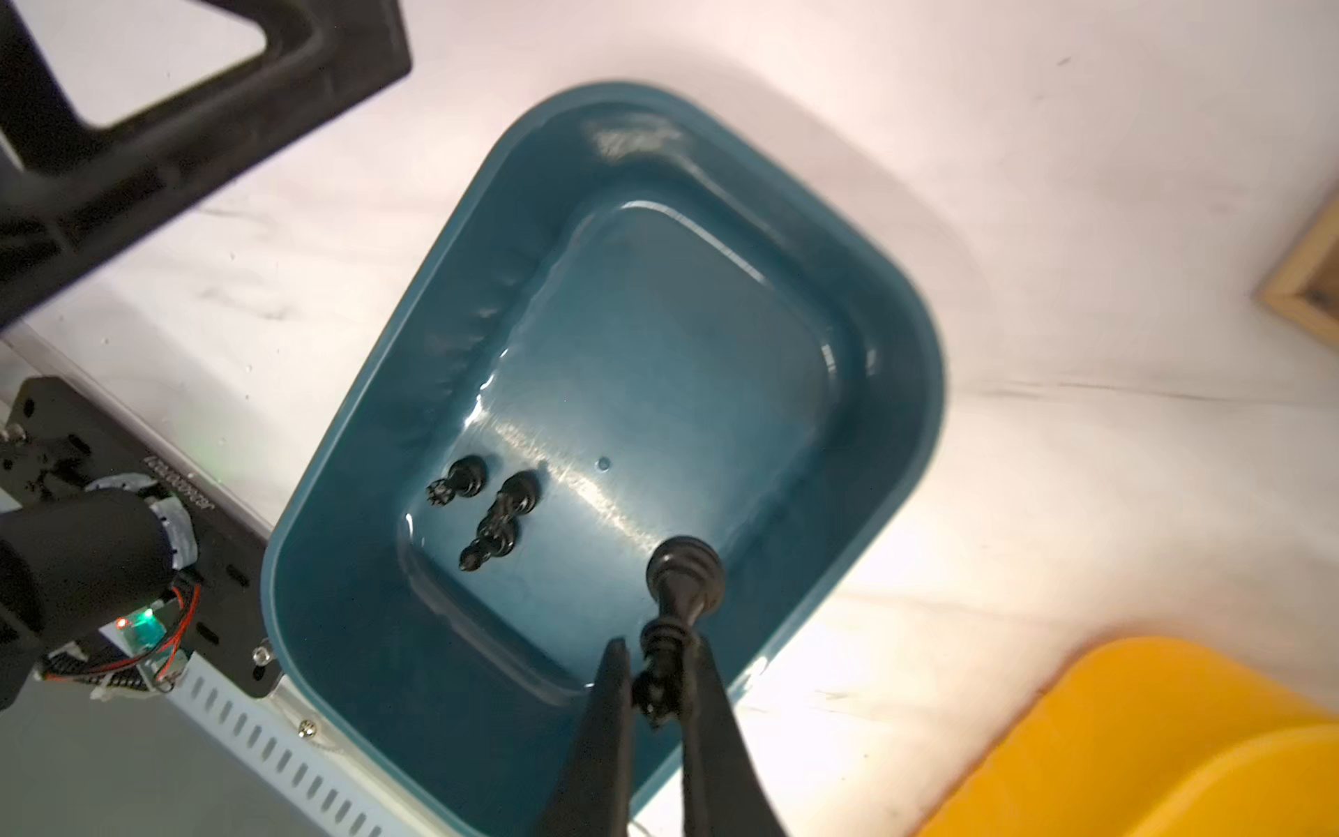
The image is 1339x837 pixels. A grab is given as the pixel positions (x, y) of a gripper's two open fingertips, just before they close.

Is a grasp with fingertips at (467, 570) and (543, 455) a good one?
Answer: Yes

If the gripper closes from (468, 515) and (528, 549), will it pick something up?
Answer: Yes

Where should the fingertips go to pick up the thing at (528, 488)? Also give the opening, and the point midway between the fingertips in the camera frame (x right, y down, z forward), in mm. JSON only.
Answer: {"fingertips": [[466, 582], [559, 453]], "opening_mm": 79, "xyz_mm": [-67, 55, 223]}

